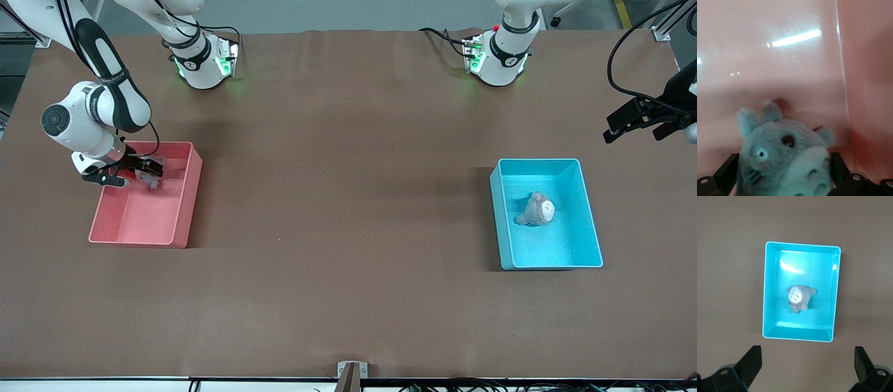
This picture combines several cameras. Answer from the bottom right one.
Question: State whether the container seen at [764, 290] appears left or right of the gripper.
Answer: left

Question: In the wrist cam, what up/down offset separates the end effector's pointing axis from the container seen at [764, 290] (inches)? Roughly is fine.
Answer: up 2 inches

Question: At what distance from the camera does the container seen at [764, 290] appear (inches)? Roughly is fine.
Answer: 21 inches

